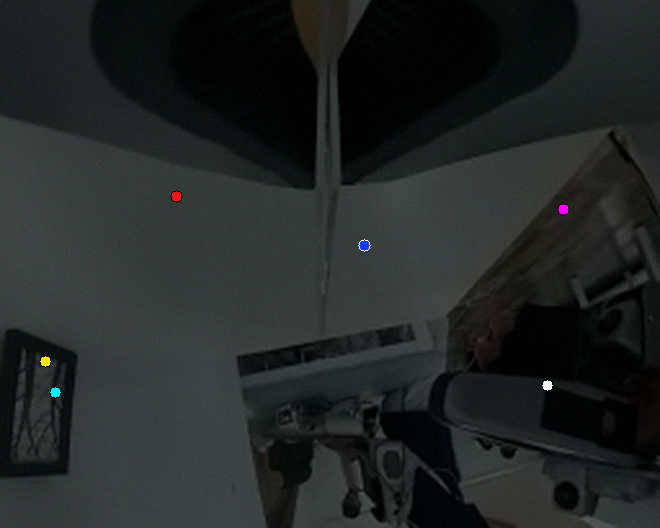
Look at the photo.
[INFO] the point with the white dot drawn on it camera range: 0.159 meters
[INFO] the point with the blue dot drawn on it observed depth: 0.407 meters
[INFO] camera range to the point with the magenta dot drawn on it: 2.077 meters
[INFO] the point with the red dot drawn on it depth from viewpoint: 0.277 meters
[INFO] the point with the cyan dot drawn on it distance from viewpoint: 0.381 meters
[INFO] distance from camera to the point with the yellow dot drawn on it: 0.374 meters
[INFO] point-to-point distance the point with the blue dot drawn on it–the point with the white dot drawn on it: 0.266 meters
